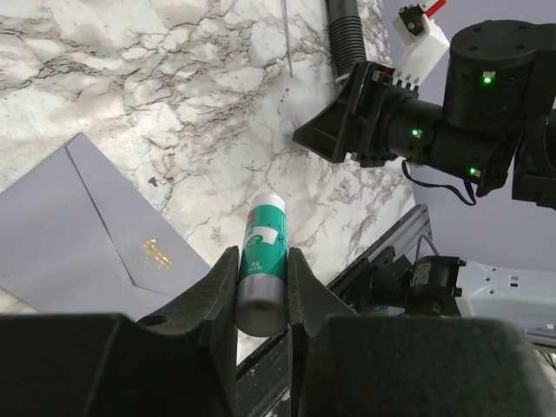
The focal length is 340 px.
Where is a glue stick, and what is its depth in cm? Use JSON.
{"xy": [269, 288], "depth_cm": 9.7}
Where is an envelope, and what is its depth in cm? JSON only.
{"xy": [88, 247], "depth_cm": 25.3}
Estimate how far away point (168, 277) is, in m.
0.302
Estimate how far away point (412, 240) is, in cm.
73.3
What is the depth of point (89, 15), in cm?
26.0
